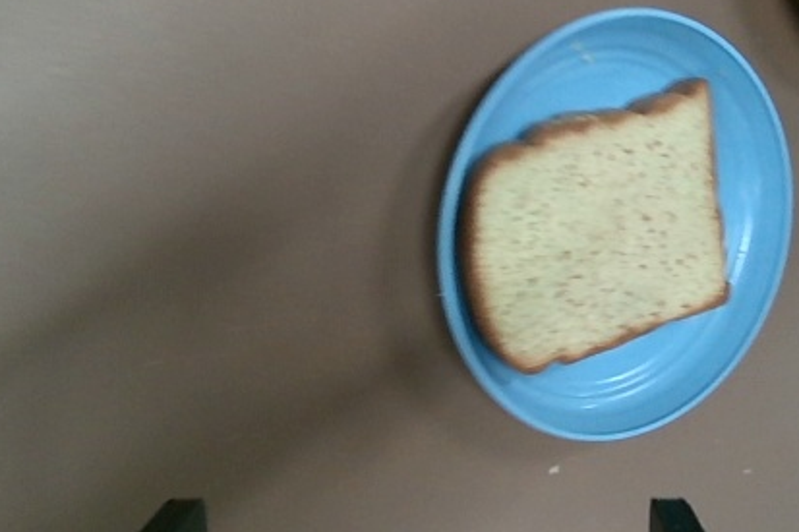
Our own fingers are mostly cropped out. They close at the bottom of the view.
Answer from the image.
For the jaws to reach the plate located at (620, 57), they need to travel 7.5 cm right, 12.6 cm up and 19.3 cm forward.
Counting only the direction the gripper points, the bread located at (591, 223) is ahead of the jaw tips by 17.3 cm.
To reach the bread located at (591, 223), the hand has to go right.
